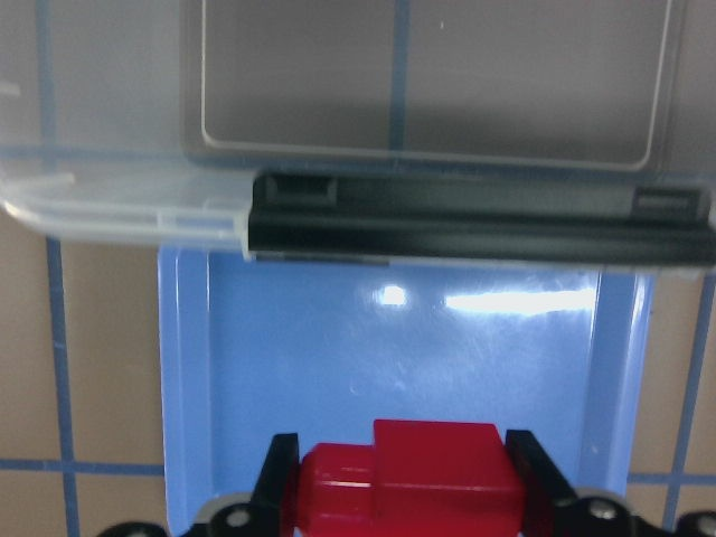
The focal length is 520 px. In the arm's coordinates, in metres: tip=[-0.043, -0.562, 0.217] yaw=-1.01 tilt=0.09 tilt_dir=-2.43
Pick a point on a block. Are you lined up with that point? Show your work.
Block: at (408, 480)
Going straight down, the gripper lands at: (401, 455)
Error right in the picture ~ -0.001 m
Error up in the picture ~ 0.009 m (measured parallel to the ground, though from here the point appears below the landing spot)
Picture right, in the arm's axes = (cos(yaw), sin(yaw)) = (cos(-1.01), sin(-1.01)) = (0.532, -0.847)
Picture up, in the arm's axes = (-sin(yaw), cos(yaw)) = (0.847, 0.532)
Move = error right * picture right + error up * picture up = -0.001 * (0.532, -0.847) + 0.009 * (0.847, 0.532) = (0.007, 0.006) m
Goal = tip + move = (-0.043, -0.562) + (0.007, 0.006) = (-0.036, -0.556) m
Length of the move = sqrt(0.007**2 + 0.006**2) = 0.009 m
Lined up (within 0.02 m)? 0.009 < 0.02, so yes
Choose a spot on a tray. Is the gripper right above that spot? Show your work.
Tray: at (392, 347)
Going straight down, the gripper lands at: (401, 455)
Error right in the picture ~ 0.013 m
Error up in the picture ~ -0.042 m (measured parallel to the ground, though from here the point appears above the landing spot)
Picture right, in the arm's axes = (cos(yaw), sin(yaw)) = (cos(-1.01), sin(-1.01)) = (0.532, -0.847)
Picture up, in the arm's axes = (-sin(yaw), cos(yaw)) = (0.847, 0.532)
Move = error right * picture right + error up * picture up = 0.013 * (0.532, -0.847) + (-0.042) * (0.847, 0.532) = (-0.029, -0.033) m
Goal = tip + move = (-0.043, -0.562) + (-0.029, -0.033) = (-0.072, -0.595) m
Length of the move = sqrt((-0.029)**2 + (-0.033)**2) = 0.044 m
Lined up (within 0.02 m)? 0.044 >= 0.02, so no
